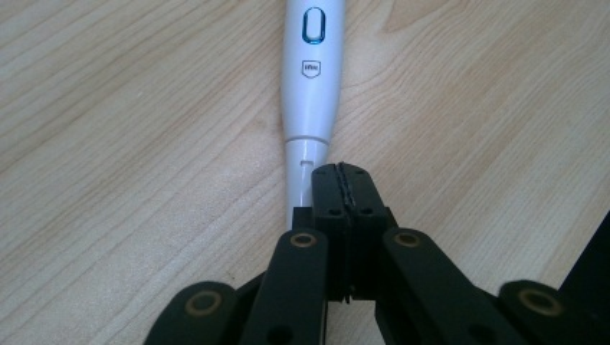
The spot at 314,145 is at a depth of 11.5 cm.
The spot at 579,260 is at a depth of 13.2 cm.
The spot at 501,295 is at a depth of 5.8 cm.
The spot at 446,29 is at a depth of 15.3 cm.
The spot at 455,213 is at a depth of 13.1 cm.
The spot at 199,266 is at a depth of 11.4 cm.
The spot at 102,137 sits 12.1 cm from the camera.
